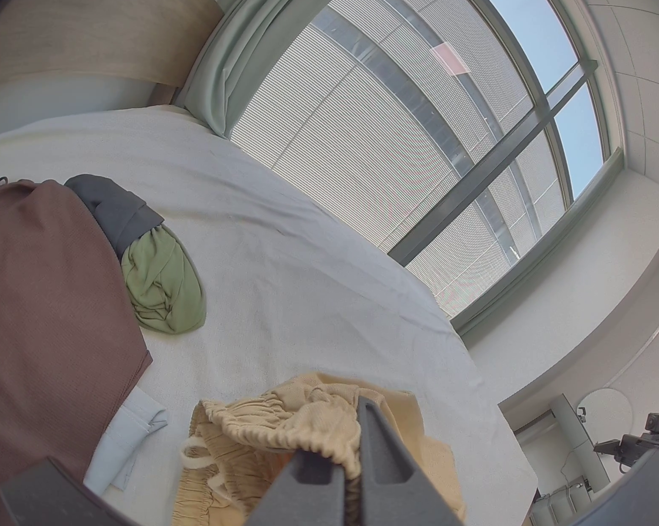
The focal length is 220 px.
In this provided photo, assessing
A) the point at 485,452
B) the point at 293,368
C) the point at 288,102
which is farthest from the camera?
the point at 288,102

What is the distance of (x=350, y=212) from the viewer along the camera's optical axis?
1350mm

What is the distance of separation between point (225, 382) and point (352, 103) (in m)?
1.256

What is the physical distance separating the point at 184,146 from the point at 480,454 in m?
1.208

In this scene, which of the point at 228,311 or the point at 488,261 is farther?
the point at 488,261

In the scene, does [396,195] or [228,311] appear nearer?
[228,311]

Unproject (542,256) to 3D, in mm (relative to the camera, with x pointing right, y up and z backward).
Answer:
(1881, 111, -1439)

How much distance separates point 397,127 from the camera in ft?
3.594

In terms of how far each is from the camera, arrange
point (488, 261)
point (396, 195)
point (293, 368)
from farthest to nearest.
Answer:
point (488, 261) → point (396, 195) → point (293, 368)

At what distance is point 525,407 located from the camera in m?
1.409

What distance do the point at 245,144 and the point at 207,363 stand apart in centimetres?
111.8

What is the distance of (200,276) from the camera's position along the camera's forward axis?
0.299 meters

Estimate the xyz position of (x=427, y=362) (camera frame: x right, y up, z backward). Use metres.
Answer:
(0.300, -0.303, -0.587)

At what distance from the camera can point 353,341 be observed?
0.430 m

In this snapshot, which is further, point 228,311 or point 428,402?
point 428,402

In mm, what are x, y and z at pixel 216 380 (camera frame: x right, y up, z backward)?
(-127, -126, -207)

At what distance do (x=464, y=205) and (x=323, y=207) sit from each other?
924 millimetres

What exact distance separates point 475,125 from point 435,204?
0.610 meters

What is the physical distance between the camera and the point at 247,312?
0.312 metres

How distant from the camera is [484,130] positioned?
114.0 centimetres

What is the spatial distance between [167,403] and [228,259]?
0.825ft

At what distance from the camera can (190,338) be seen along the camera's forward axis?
0.735 ft

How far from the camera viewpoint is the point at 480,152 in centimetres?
122.6
